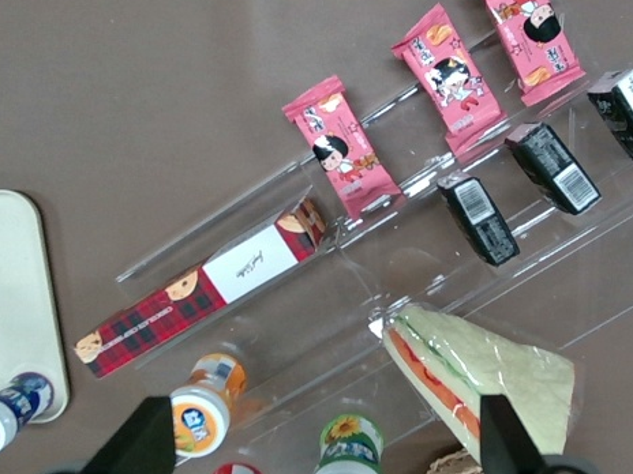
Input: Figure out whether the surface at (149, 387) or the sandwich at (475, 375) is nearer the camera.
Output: The sandwich at (475, 375).
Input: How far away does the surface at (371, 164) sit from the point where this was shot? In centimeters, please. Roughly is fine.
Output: The camera is 47 centimeters from the surface at (371, 164).
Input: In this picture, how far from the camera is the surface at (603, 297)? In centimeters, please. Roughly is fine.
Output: Close to 53 centimeters.
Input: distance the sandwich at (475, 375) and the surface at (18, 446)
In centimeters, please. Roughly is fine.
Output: My estimate is 57 centimeters.
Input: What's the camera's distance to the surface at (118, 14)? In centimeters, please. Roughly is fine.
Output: Somewhere near 53 centimeters.
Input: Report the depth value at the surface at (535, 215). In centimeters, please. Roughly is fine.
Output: Around 52 centimeters.
